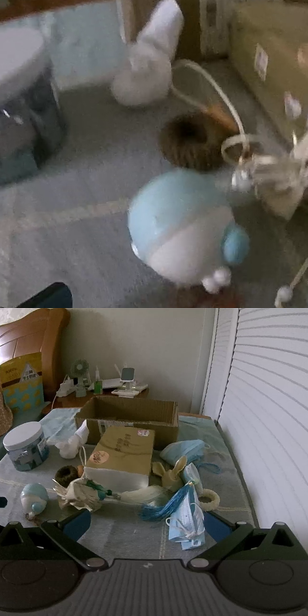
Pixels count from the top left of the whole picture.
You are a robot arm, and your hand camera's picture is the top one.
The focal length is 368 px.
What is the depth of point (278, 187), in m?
0.179
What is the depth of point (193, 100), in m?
0.269
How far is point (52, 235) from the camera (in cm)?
19.0
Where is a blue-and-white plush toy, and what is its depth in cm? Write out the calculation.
Pixel: (186, 233)
Endpoints: (127, 220), (248, 238)
Size in pixels = sqrt((248 - 127)**2 + (238 - 220)**2) = 122 px
True size ~ 5.2 cm
Distance from the camera = focal length * true size / size in pixels = 368 * 5.2 / 122 = 15.7 cm
